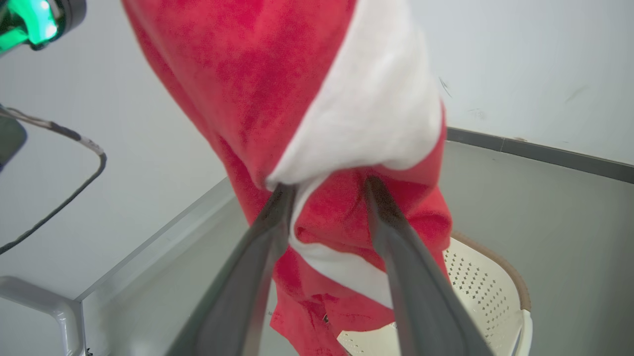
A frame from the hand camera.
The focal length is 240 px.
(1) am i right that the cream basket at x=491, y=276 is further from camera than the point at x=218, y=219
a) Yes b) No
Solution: b)
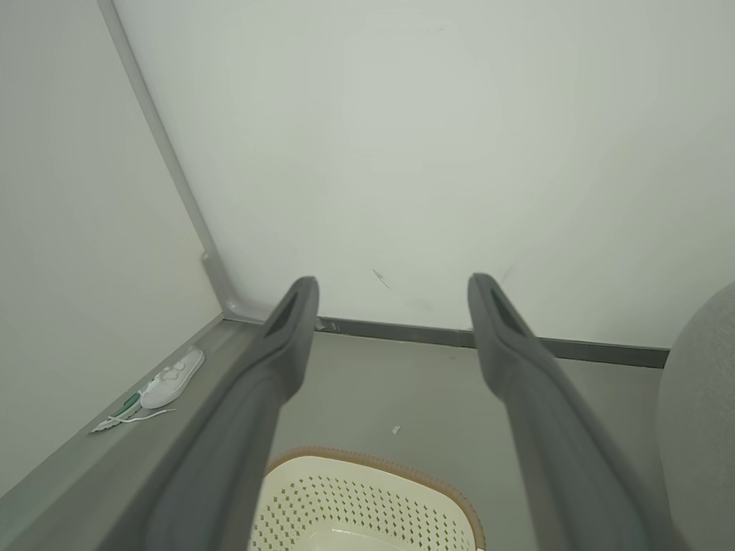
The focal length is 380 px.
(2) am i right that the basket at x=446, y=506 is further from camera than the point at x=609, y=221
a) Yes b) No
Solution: b)
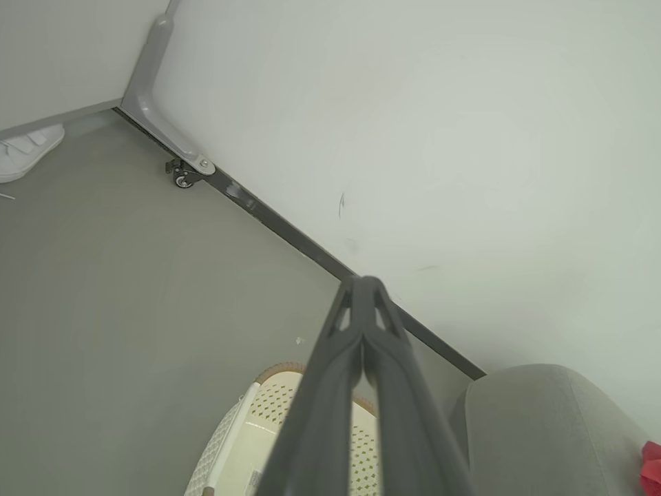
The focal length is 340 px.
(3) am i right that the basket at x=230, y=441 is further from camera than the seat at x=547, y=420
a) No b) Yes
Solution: a)
